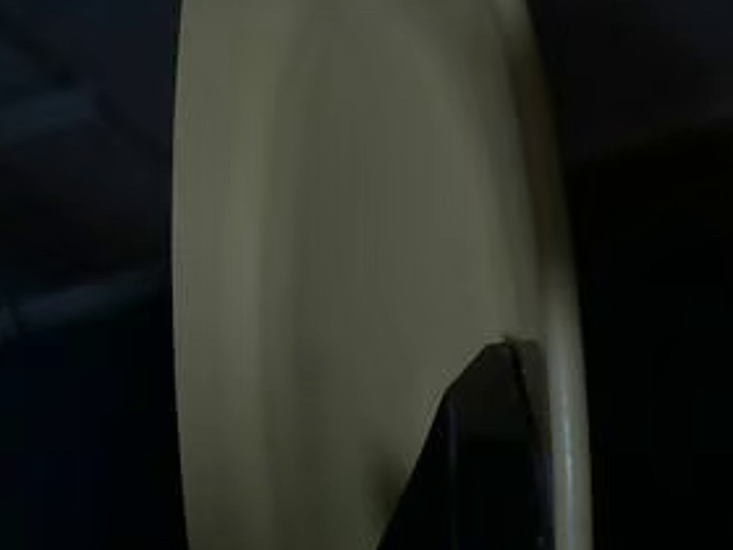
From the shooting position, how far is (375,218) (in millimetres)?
171

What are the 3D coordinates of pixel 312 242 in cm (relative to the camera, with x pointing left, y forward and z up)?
(1.0, 20.7, 0.7)

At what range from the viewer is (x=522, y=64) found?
76 mm

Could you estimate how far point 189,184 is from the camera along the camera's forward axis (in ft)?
0.734

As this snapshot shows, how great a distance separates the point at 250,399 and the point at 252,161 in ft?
0.173

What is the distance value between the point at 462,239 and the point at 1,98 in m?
0.307

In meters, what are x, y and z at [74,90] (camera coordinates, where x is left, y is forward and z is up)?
(0.111, 0.405, 0.071)

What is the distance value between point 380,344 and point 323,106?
0.149 feet

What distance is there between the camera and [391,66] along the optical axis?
0.155 m

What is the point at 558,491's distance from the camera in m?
0.071

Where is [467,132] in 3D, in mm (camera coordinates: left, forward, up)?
(-13, 132, 18)

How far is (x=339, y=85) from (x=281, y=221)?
4.8 centimetres

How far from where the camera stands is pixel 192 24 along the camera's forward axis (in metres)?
0.207

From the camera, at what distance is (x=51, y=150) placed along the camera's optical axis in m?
0.452

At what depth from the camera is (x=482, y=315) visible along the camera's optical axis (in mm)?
133

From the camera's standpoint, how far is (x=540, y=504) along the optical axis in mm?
76

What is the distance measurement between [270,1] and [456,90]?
7.3cm
